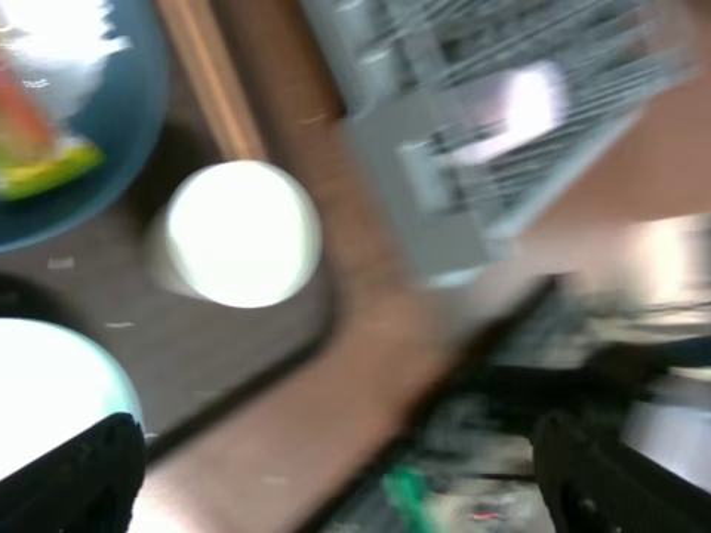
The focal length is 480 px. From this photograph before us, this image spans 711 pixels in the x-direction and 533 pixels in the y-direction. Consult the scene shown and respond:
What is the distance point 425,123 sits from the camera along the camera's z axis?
345 mm

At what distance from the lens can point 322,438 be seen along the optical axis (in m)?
0.360

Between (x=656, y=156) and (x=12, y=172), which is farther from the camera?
(x=656, y=156)

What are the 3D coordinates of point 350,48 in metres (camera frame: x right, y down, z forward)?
(-0.004, -0.160, 0.352)

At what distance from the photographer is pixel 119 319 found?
27.7 cm

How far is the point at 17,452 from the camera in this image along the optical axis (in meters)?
0.238

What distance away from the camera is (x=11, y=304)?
24.4 centimetres

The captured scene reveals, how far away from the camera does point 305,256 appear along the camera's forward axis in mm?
264

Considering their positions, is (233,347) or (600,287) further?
(600,287)

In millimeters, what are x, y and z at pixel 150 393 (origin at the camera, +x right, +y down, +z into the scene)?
(-124, 76, 284)

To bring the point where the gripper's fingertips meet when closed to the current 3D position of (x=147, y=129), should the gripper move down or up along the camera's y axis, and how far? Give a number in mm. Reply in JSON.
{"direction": "up", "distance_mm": 107}

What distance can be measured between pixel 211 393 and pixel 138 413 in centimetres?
4.6

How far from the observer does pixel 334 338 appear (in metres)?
0.371

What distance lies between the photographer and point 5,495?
0.060 meters

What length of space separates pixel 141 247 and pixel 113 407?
0.094 m

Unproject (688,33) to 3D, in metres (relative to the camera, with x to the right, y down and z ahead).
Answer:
(0.458, -0.322, 0.677)

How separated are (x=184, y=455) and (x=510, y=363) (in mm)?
319

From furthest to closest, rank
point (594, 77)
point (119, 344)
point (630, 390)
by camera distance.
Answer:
point (594, 77) → point (630, 390) → point (119, 344)

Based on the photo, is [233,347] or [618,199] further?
[618,199]

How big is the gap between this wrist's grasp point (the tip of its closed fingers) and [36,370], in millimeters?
218

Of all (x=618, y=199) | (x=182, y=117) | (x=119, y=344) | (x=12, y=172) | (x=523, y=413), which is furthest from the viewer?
(x=618, y=199)

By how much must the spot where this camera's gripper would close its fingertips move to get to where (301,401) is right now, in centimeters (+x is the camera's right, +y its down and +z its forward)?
(-3.5, 6.5, 25.6)

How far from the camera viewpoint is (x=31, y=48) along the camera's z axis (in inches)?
9.57

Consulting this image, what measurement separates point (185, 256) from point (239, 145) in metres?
0.137

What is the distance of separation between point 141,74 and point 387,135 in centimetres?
18.0

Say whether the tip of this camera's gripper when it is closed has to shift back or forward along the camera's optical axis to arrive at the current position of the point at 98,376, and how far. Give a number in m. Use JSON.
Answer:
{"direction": "forward", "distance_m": 0.162}

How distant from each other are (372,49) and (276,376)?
0.243 meters
